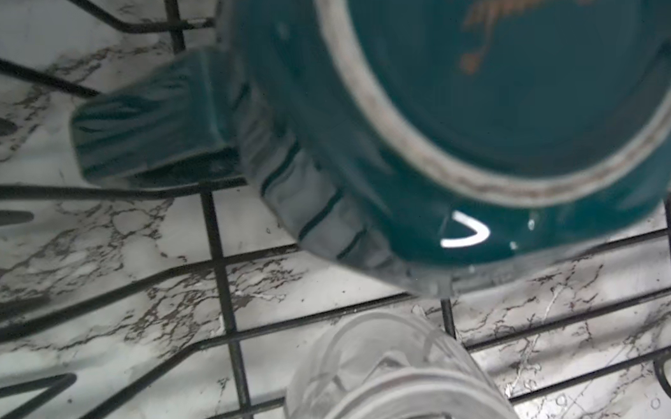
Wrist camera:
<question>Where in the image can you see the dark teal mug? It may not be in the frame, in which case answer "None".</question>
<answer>(475, 19)</answer>
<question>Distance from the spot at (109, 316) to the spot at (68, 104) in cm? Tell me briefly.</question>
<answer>~7.6 cm</answer>
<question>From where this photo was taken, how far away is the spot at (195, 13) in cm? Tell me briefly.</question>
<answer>17.9 cm, roughly.</answer>
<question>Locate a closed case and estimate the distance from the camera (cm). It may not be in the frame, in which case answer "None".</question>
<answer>None</answer>
